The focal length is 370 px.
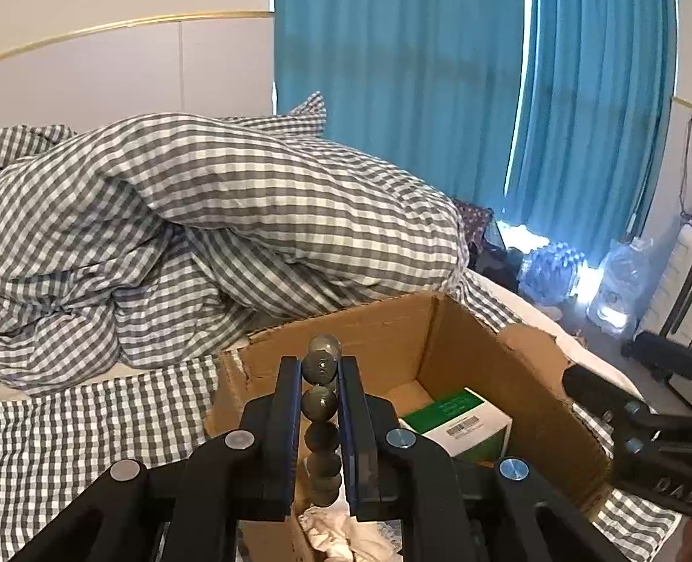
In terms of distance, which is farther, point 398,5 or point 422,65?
point 422,65

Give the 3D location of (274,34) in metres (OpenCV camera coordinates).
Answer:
(-0.242, -0.899, 1.133)

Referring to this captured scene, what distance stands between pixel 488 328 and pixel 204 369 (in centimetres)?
36.5

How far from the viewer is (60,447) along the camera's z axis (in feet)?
1.13

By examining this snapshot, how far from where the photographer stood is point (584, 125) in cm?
168.8

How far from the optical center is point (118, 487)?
58 millimetres

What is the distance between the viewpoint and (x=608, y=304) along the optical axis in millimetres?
1491

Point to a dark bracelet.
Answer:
[320, 419]

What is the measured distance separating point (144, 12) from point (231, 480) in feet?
4.39

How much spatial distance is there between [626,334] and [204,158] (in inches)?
75.34

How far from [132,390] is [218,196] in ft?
0.96

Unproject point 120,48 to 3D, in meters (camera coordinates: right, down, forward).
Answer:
(-0.709, -0.750, 0.864)

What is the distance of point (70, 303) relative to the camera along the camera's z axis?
15.86 inches

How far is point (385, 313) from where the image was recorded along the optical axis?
397mm

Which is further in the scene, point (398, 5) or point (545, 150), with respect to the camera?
point (545, 150)

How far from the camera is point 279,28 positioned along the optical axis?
113.3 centimetres

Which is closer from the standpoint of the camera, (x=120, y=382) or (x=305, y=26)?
(x=120, y=382)

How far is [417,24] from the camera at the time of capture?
140.0 cm
